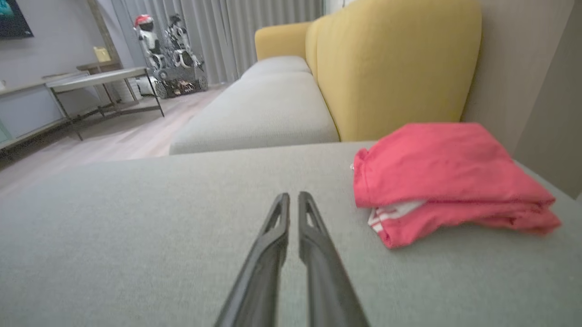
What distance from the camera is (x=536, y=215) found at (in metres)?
0.235

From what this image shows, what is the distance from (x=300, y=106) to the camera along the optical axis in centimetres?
81.4

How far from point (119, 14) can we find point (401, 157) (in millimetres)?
4486

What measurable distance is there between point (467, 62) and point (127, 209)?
2.529ft

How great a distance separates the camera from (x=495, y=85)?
498 mm

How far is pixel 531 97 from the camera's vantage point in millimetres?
423

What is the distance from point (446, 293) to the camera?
208 millimetres

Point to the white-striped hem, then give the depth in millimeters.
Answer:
(386, 215), 263 millimeters

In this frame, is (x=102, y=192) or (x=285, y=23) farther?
(x=285, y=23)

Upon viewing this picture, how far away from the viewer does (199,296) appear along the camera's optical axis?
0.743 feet

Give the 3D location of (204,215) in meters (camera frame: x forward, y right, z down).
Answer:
(0.317, -0.123, 0.048)

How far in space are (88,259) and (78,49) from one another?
3471 millimetres

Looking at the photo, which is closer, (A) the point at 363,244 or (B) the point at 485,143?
(A) the point at 363,244

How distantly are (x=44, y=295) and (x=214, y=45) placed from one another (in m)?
3.915

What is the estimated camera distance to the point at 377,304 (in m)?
0.207

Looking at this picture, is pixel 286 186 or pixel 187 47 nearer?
pixel 286 186

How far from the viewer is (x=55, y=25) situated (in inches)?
85.56

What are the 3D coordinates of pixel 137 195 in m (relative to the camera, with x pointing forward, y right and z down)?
(0.377, -0.262, 0.025)
